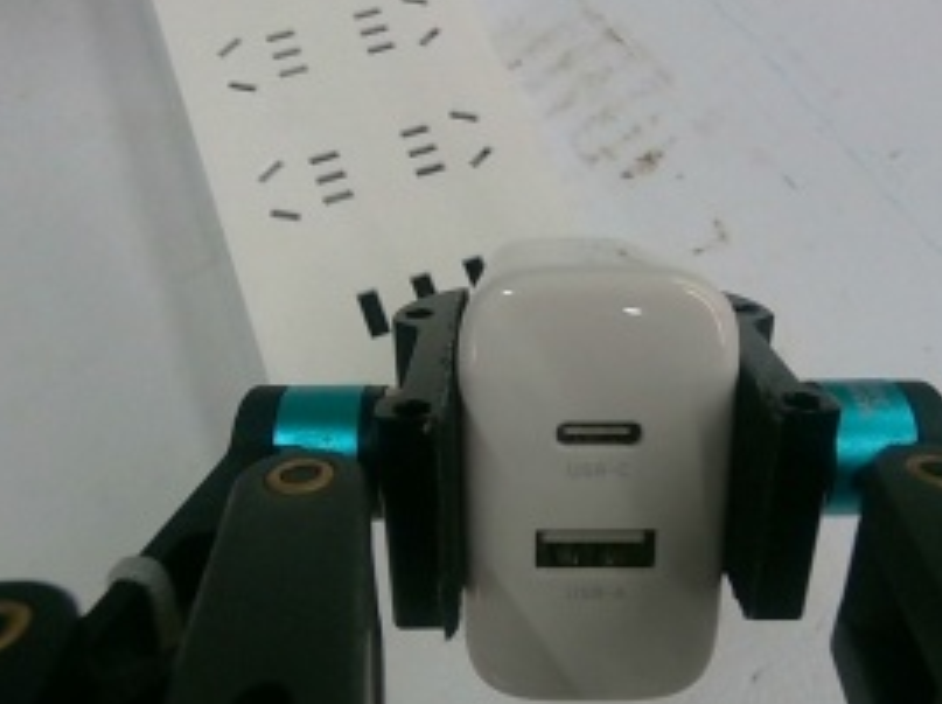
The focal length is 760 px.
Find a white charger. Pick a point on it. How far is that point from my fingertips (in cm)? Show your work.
Where the fingertips would meet: pixel (574, 439), depth ~ 11.2 cm
White charger: pixel (597, 485), depth ~ 9.5 cm
Forward = object depth - fingertip depth = 9.5 - 11.2 = -1.7 cm
Right of the fingertips ~ 0.2 cm
Down from the fingertips ~ 0.5 cm
Straight-line distance = sqrt(forward**2 + right**2 + down**2) = sqrt((-1.7)**2 + 0.2**2 + 0.5**2) = 1.8 cm
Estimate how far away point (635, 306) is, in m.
0.091
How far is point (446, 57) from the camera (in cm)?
21.3
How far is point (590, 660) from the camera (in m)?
0.101
